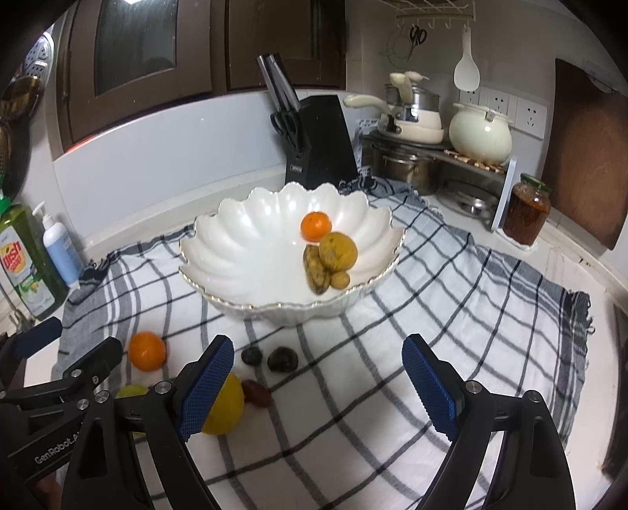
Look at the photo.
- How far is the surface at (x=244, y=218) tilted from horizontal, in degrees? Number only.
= 52
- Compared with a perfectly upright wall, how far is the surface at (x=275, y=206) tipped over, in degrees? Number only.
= 41
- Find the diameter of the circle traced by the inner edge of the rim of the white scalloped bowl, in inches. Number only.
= 11
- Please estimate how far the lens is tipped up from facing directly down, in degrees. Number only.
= 53
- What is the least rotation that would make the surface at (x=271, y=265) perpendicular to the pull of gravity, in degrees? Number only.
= 2
